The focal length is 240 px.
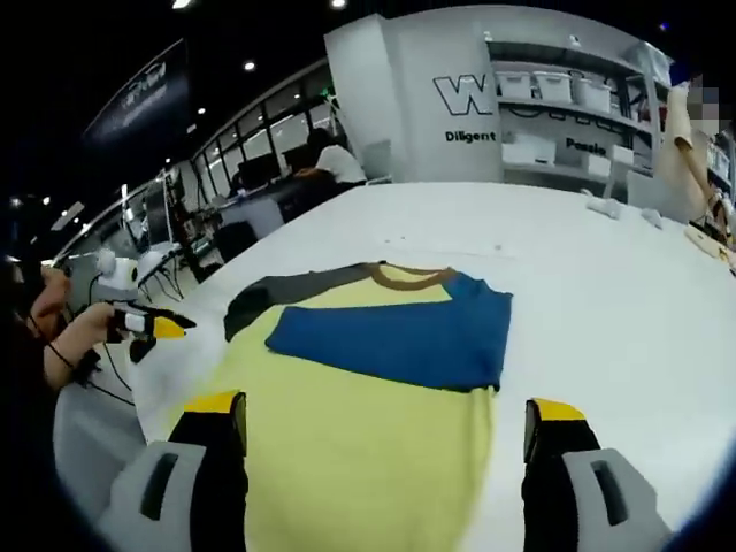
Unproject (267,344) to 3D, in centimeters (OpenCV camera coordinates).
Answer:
(-15.8, 7.8, 30.3)

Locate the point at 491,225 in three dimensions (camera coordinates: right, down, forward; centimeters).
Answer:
(25.0, -14.2, 50.2)

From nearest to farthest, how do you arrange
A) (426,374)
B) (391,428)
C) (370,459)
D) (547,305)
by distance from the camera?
1. (370,459)
2. (391,428)
3. (426,374)
4. (547,305)

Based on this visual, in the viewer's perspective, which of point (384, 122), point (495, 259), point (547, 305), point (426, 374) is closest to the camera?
point (426, 374)

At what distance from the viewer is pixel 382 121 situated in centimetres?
202.9

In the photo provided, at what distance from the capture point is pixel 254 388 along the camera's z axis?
0.250 m

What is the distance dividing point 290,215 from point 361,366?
216.0 cm

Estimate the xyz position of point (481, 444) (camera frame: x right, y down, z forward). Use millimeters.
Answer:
(83, 130, 159)

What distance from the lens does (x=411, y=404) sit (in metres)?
0.210

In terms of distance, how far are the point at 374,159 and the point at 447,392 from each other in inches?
91.65

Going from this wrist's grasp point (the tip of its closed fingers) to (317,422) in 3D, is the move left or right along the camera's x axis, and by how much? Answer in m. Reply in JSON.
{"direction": "left", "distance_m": 0.074}

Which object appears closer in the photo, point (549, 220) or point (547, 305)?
point (547, 305)

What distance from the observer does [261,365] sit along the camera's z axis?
28.1 cm

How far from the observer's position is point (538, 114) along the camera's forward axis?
1.524 m

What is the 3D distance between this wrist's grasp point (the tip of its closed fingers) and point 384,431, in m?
0.098

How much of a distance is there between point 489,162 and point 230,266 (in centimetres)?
247.3

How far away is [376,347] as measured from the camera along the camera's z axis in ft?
0.900

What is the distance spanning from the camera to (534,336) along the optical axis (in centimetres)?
24.1

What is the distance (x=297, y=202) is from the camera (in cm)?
211.7

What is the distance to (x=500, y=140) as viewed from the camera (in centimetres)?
147.1

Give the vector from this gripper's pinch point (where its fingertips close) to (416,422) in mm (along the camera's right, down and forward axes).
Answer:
(20, 66, 65)

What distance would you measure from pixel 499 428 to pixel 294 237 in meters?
0.679

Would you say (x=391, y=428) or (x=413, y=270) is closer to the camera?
(x=391, y=428)

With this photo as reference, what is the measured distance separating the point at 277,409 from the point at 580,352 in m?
0.346

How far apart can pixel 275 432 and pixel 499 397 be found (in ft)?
0.740

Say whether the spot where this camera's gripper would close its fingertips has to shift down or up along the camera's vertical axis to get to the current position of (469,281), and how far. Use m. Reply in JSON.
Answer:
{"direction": "up", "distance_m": 0.066}

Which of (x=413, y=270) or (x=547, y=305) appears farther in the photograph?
(x=413, y=270)
